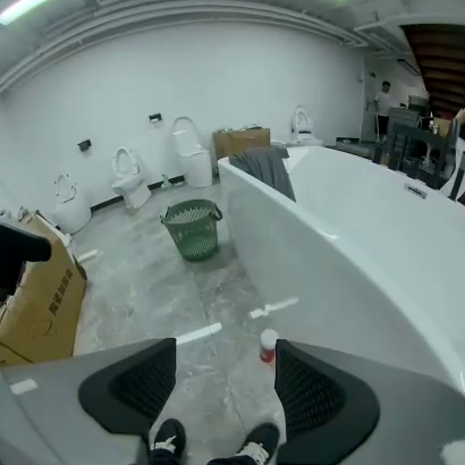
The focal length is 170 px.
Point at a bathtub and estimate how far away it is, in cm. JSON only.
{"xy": [379, 269], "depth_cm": 19.9}
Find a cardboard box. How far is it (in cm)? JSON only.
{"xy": [228, 142], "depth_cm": 193.5}
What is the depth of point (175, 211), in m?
1.14
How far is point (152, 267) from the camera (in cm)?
115.6
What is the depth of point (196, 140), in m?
2.17
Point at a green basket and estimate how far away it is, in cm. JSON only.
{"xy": [189, 222], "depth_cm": 90.9}
